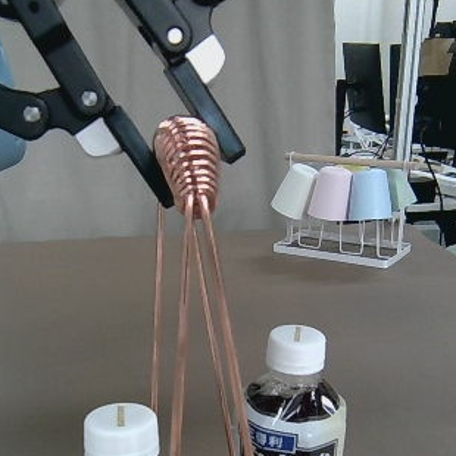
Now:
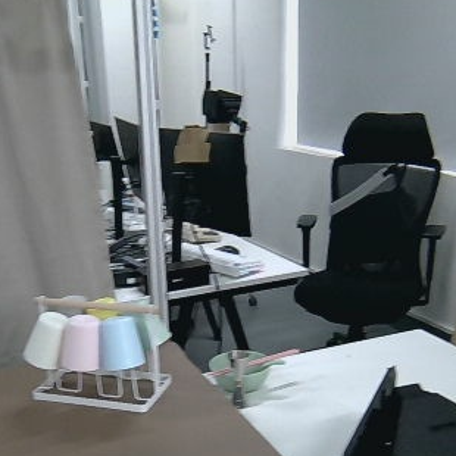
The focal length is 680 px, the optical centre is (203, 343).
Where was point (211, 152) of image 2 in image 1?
[452, 63]
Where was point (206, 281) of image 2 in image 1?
[431, 199]
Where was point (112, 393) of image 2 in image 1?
[353, 250]
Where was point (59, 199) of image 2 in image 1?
[296, 96]
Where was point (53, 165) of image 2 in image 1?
[295, 61]
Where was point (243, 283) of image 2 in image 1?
out of view
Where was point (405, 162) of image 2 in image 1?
out of view
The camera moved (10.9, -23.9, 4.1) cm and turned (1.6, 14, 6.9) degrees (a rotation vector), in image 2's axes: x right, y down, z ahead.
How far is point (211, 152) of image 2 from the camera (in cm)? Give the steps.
In image 1: (452, 63)
Lens distortion: small
Without the rotation = (452, 63) rotated by (-1.6, -14, -6.9) degrees = (243, 82)
Parallax in y = 82 - 152 = -70 px
Pixels from centre = 82 - 343 = -261 px
Depth = (focal length * move down - pixels from centre * move ahead) / parallax = (680 * (-23.9) - (-261) * 4.1) / (-70) = (-16252 - (-1070.1)) / (-70) = -15181.9 / (-70) = 216.9 cm
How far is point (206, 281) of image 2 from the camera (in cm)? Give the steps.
In image 1: (431, 199)
Lens distortion: small
Without the rotation = (431, 199) rotated by (-1.6, -14, -6.9) degrees = (240, 210)
Parallax in y = 210 - 281 = -71 px
Pixels from centre = 210 - 343 = -133 px
Depth = (focal length * move down - pixels from centre * move ahead) / parallax = (680 * (-23.9) - (-133) * 4.1) / (-71) = (-16252 - (-545.3)) / (-71) = -15706.7 / (-71) = 221.2 cm
